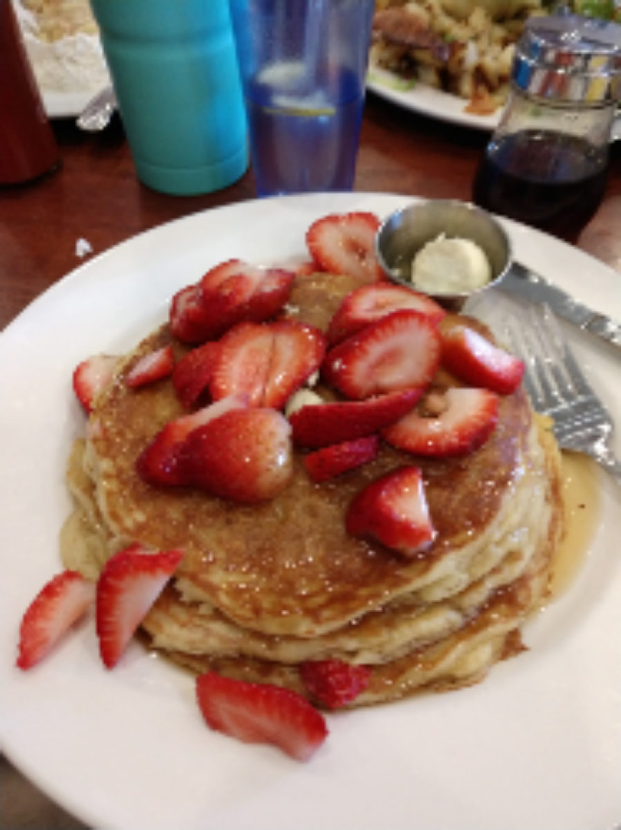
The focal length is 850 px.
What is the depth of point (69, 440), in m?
0.334
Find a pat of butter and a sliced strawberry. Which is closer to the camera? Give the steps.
Pat of butter: pixel (450, 266), depth ≈ 36.2 cm
Sliced strawberry: pixel (261, 714), depth ≈ 26.3 cm
Compare the depths: 26.3 < 36.2
Closer to the camera: sliced strawberry
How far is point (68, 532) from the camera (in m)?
0.307
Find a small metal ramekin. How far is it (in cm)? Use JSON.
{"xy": [433, 225], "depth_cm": 38.7}
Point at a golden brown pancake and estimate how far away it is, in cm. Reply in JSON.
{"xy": [312, 557], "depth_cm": 27.9}
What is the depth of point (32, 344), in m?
0.348
